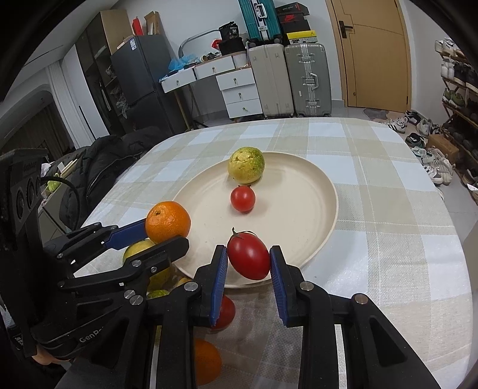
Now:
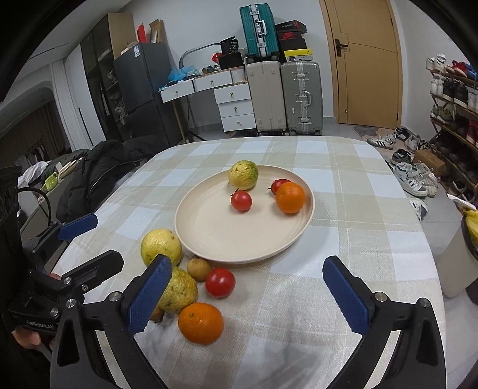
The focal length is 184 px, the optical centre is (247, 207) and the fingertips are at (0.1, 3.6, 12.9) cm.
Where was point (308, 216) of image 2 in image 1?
[331, 218]
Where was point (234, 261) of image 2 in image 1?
[235, 285]
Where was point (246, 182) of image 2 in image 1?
[250, 174]
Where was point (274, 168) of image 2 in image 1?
[283, 155]
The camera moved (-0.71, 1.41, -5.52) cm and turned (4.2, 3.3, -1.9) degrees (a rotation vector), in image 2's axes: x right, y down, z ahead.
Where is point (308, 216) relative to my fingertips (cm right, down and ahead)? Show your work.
In image 1: (331, 218)
Lens distortion: small
Corrected for the turn = (331, 218) rotated by (-4.2, -3.3, 1.9) degrees = (318, 234)
Shift in y = 234 - 216 = 18 px
Pixels from centre = 234 - 207 = 27 px
Depth = (focal length * move down - pixels from centre * move ahead) / shift = (184 * 1.41 - 27 * (-5.52)) / 18 = (259.44 - (-149.04)) / 18 = 408.48 / 18 = 22.7 cm
Right of the camera ~ 7.8 cm
Down from the camera ~ 1.2 cm
Offset = (right, down, depth) - fingertips = (7.8, 1.2, 22.7) - (0.1, 3.6, 12.9) = (7.7, -2.4, 9.8) cm
Between the fingers? no
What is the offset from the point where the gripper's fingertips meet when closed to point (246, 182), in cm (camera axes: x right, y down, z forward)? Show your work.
In image 1: (250, 174)
Lens distortion: small
Corrected for the turn = (250, 174) rotated by (-4.2, -3.3, 1.9) degrees = (240, 188)
Shift in x = 240 - 246 = -6 px, too small to triangulate
Estimated depth ~ 28.7 cm
Right of the camera = (x - centre x) * depth / focal length = (246 - 247) * 28.7 / 184 = -0.2 cm
Down from the camera = (y - centre y) * depth / focal length = (182 - 207) * 28.7 / 184 = -3.9 cm
Offset = (right, down, depth) - fingertips = (-0.2, -3.9, 28.7) - (0.1, 3.6, 12.9) = (-0.3, -7.5, 15.8) cm
Between the fingers? no
